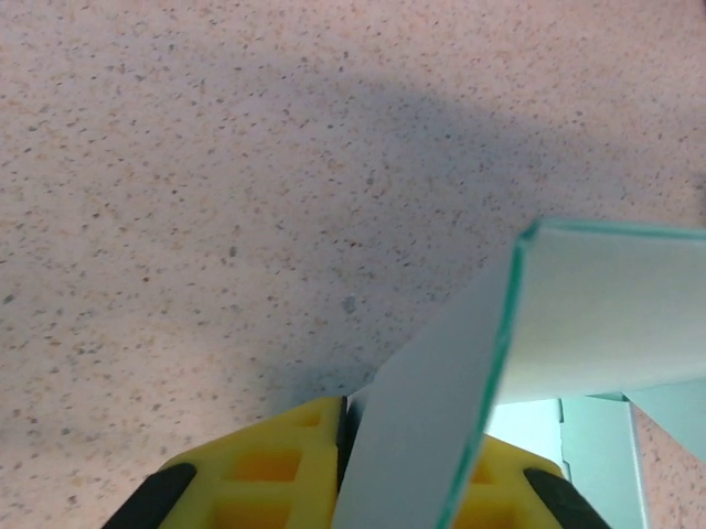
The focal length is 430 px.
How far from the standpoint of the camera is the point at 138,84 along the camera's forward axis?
0.22m

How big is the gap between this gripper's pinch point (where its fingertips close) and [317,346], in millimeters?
119

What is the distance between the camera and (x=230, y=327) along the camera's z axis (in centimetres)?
20.2

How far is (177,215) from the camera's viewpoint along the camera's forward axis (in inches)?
8.25

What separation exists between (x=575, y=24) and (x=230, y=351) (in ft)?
1.12

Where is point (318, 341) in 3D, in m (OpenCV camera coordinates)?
(-0.017, 0.038, 0.212)

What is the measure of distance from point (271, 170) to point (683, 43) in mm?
366

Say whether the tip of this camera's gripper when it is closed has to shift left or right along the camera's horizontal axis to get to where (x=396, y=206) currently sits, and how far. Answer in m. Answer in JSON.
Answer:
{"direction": "right", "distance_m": 0.023}

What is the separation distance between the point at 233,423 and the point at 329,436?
0.14 meters

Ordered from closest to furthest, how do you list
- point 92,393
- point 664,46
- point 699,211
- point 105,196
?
point 92,393, point 105,196, point 699,211, point 664,46

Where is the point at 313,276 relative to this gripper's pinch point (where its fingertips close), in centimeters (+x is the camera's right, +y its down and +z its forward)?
(-2.1, -2.8, 12.7)

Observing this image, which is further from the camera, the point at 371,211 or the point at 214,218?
the point at 371,211

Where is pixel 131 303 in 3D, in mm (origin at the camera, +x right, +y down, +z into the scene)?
(-100, 18, 194)

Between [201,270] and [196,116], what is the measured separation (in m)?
0.08

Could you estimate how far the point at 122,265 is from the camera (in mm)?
197

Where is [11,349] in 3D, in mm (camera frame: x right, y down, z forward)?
(-142, 36, 177)

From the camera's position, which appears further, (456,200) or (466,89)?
(466,89)

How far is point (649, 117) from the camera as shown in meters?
0.32

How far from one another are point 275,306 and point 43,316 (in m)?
0.10

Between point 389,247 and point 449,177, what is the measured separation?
6.1 cm

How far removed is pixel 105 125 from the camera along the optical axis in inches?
8.33

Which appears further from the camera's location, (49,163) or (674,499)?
(674,499)

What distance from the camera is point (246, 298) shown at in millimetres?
208

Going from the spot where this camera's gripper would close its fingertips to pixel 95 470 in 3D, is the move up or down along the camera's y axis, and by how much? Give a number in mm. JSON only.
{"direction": "down", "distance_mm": 50}

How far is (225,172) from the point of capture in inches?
8.72

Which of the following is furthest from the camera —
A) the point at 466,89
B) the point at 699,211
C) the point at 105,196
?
the point at 699,211

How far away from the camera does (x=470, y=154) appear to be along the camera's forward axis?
0.27 metres
